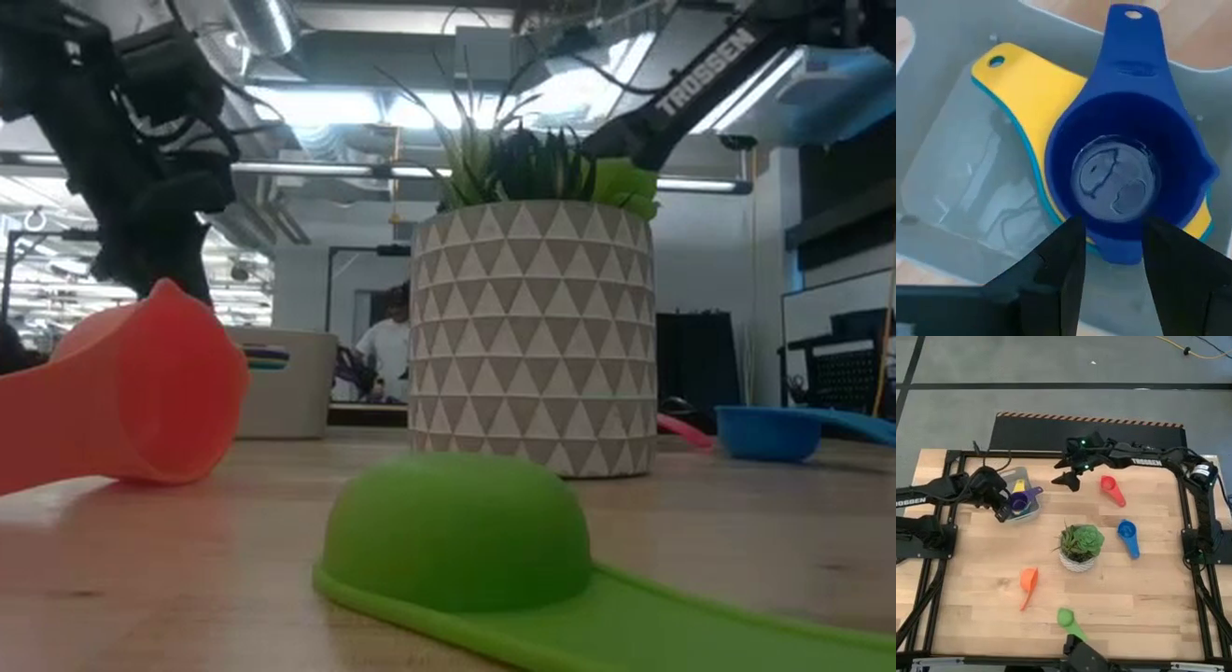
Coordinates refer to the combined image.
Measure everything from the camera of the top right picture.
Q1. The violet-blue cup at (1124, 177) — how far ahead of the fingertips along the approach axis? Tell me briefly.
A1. Roughly 64 mm.

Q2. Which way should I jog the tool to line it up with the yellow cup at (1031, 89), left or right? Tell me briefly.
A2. Left, no doubt.

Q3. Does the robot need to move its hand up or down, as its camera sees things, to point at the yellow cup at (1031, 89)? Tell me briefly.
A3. Move up in the image.

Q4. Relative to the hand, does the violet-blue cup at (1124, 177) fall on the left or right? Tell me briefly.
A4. Right, no doubt.

